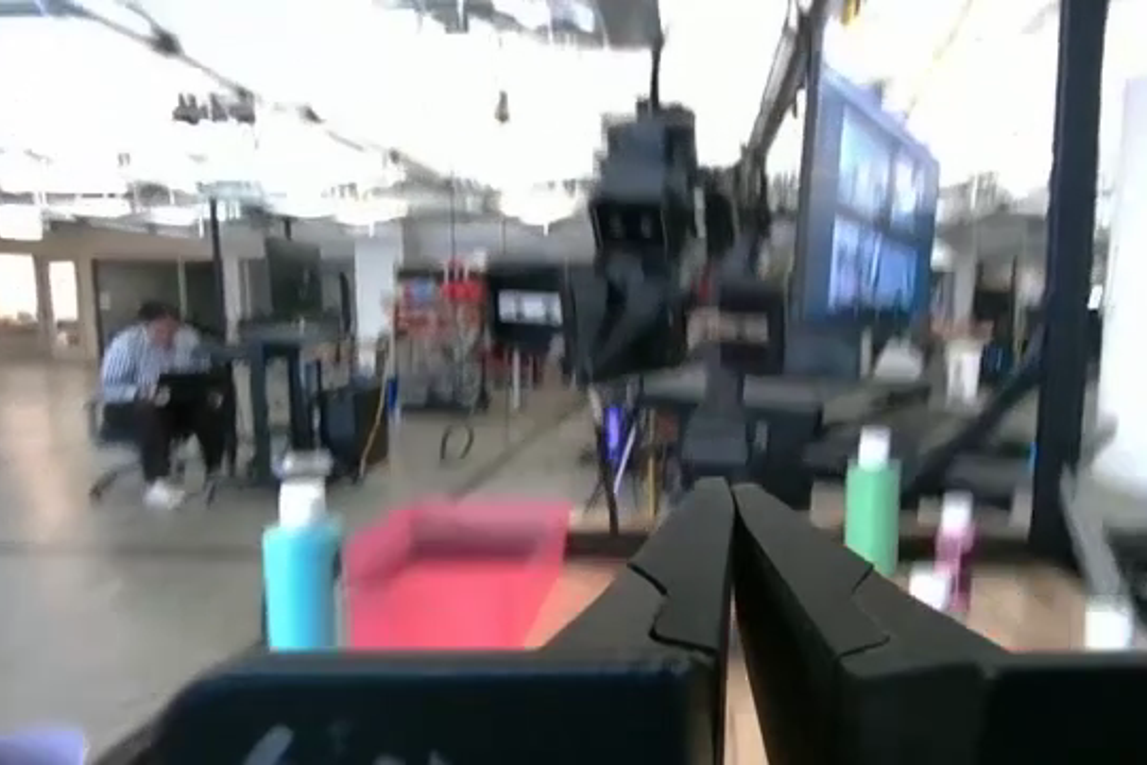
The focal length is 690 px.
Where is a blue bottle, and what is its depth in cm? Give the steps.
Location: (300, 542)
Opposite edges: (264, 551), (338, 551)
Span in pixels = 338 - 264 = 74 px
Physical span: about 4.7 cm
Distance = focal length * physical span / span in pixels = 690 * 4.7 / 74 = 43.8 cm
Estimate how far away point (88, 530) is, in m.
2.408
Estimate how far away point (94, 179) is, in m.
3.646
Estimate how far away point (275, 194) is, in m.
3.737
